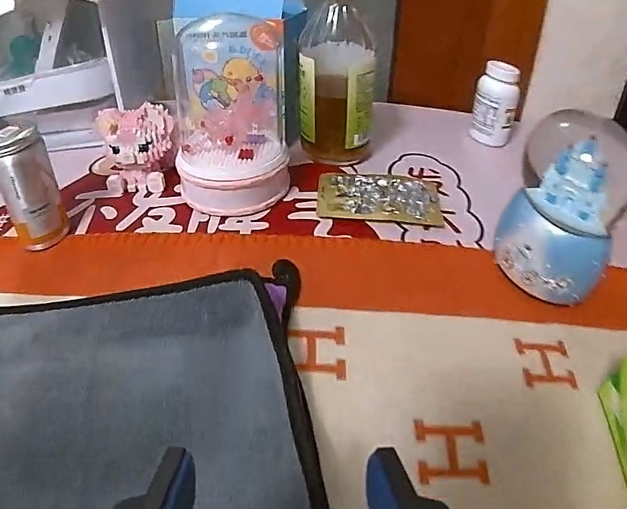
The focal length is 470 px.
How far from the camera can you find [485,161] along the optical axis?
1.709 feet

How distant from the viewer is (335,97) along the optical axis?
0.431 m

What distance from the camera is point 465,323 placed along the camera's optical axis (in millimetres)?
336

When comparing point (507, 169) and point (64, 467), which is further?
point (507, 169)

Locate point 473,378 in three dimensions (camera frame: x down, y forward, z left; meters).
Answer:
(0.082, 0.301, -0.111)

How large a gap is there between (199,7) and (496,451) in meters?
0.464

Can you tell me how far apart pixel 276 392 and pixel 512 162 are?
1.384ft

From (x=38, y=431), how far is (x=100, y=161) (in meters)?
0.349

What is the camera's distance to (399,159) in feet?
1.662

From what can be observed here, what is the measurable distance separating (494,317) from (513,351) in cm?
3.3

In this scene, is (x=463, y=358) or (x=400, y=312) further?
(x=400, y=312)

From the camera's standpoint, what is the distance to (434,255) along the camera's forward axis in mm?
390

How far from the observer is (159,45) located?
1.698ft

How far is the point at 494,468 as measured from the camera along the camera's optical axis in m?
0.252

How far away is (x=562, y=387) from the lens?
0.974 feet

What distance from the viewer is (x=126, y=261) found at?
37.3 centimetres

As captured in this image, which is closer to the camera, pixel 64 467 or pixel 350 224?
pixel 64 467

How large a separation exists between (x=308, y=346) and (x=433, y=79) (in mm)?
470

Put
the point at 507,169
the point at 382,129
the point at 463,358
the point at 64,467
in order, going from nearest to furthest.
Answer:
the point at 64,467 → the point at 463,358 → the point at 507,169 → the point at 382,129

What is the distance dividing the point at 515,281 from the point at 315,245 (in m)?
0.168

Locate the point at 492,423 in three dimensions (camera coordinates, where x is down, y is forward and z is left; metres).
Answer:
(0.106, 0.275, -0.119)

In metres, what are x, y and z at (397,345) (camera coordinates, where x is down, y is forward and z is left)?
(0.062, 0.319, -0.059)

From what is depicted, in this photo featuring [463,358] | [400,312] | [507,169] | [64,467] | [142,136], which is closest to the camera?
[64,467]
